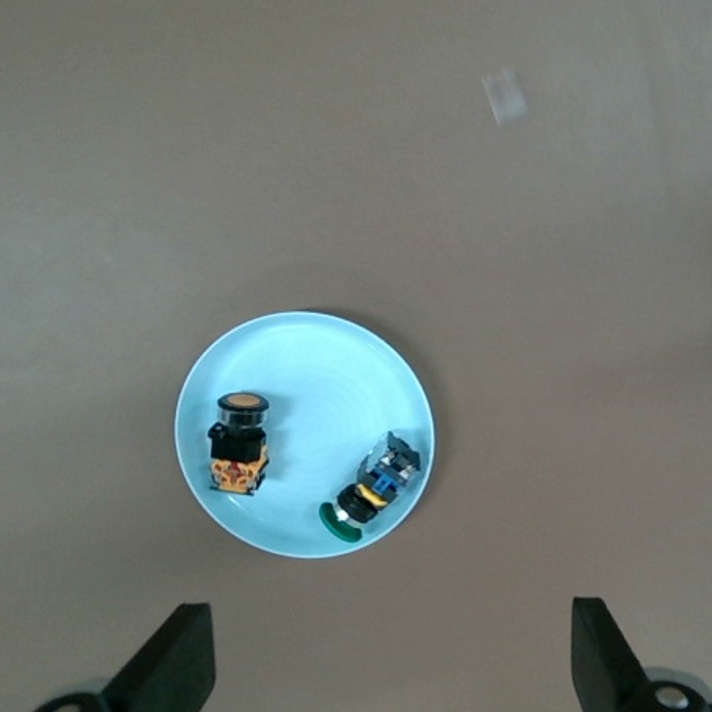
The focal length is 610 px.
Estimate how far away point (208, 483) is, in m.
0.451
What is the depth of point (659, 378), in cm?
44.4
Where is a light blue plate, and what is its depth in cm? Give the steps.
Pixel: (340, 389)
Edges: (175, 435), (433, 435)
Apparent size = 433 - 175 = 258 px
True size ≈ 18.5 cm
Distance from the camera = focal length × true size / apparent size = 610 × 18.5 / 258 = 43.7 cm
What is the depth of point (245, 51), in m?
0.391
